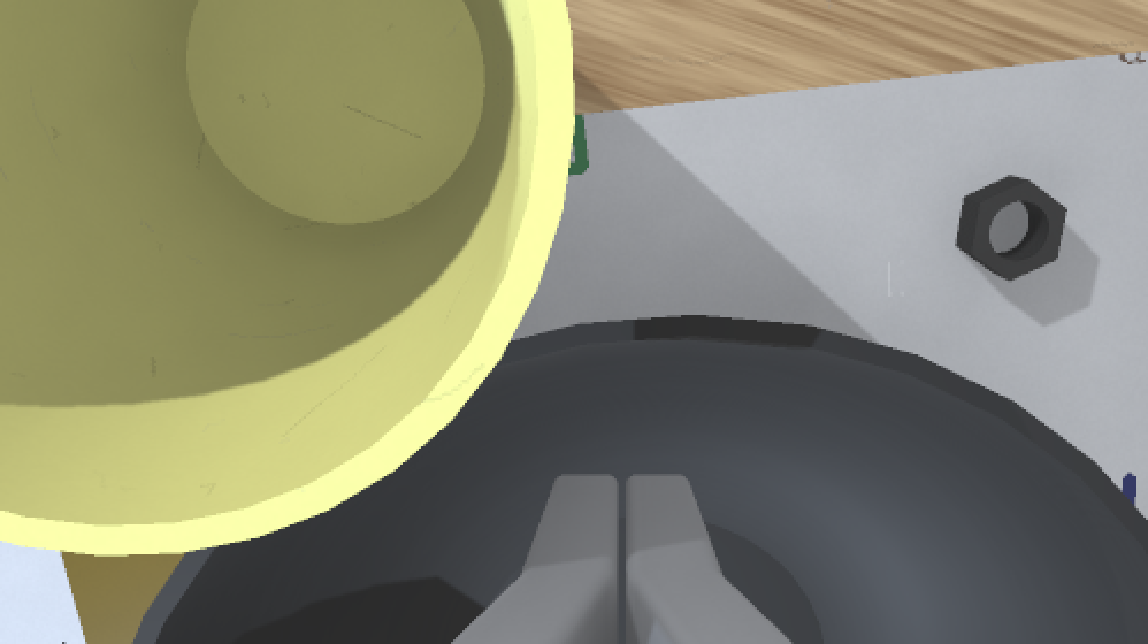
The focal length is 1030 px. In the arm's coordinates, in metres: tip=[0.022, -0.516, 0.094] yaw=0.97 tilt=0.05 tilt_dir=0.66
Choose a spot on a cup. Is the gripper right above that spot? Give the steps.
Cup: at (238, 118)
Spot straight below the gripper: (607, 417)
Gap right in the image ~ -0.064 m
Gap up in the image ~ 0.053 m
Image right, in the arm's axes = (cos(yaw), sin(yaw)) = (cos(0.97), sin(0.97)) = (0.565, 0.825)
Image up, in the arm's axes = (-sin(yaw), cos(yaw)) = (-0.825, 0.565)
Move = gap right * image right + gap up * image up = -0.064 * (0.565, 0.825) + 0.053 * (-0.825, 0.565) = (-0.080, -0.023) m
New position = tip + move = (0.022, -0.516) + (-0.080, -0.023) = (-0.058, -0.539) m
Distance to move = sqrt((-0.080)**2 + (-0.023)**2) = 0.083 m
Lined up (within 0.02 m)? 0.083 >= 0.02, so no
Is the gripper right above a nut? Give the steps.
Nut: at (1029, 247)
Spot straight below the gripper: (607, 417)
Gap right in the image ~ 0.079 m
Gap up in the image ~ 0.028 m
Image right, in the arm's axes = (cos(yaw), sin(yaw)) = (cos(0.97), sin(0.97)) = (0.565, 0.825)
Image up, in the arm's axes = (-sin(yaw), cos(yaw)) = (-0.825, 0.565)
Move = gap right * image right + gap up * image up = 0.079 * (0.565, 0.825) + 0.028 * (-0.825, 0.565) = (0.022, 0.081) m
New position = tip + move = (0.022, -0.516) + (0.022, 0.081) = (0.044, -0.435) m
Distance to move = sqrt(0.022**2 + 0.081**2) = 0.084 m
Lined up (within 0.02 m)? 0.084 >= 0.02, so no
